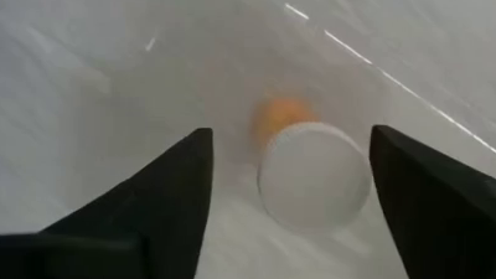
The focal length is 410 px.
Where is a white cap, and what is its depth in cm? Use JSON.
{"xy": [315, 175], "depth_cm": 9.5}
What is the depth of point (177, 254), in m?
0.074
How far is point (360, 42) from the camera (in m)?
0.153
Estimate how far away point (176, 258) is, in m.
0.074
